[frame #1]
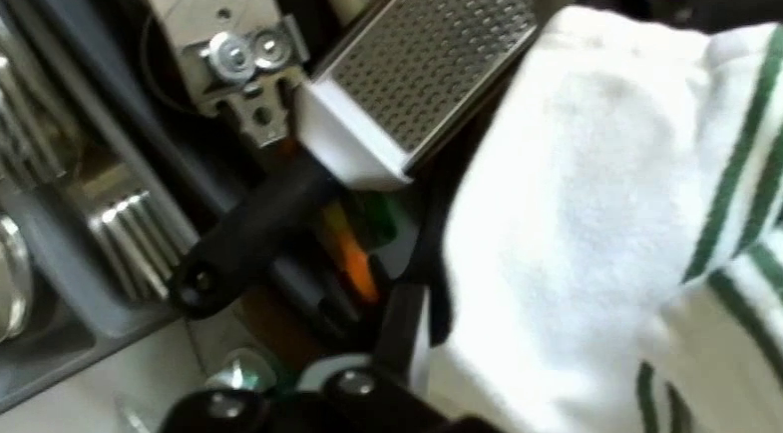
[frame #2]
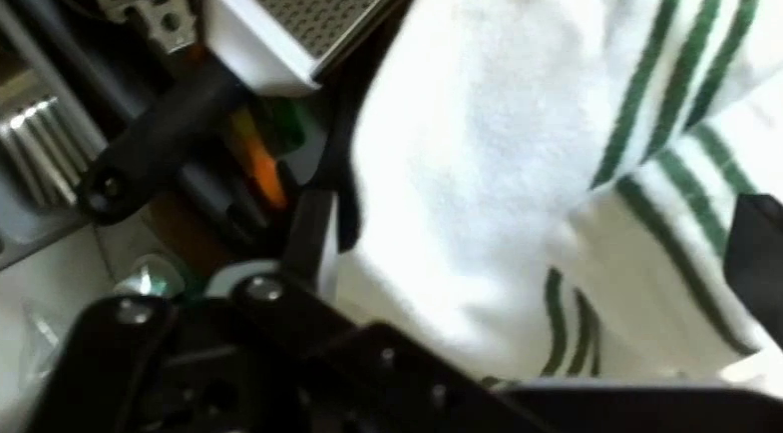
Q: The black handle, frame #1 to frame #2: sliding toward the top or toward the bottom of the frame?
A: toward the top
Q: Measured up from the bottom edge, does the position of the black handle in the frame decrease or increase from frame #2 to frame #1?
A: decrease
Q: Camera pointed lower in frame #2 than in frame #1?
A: yes
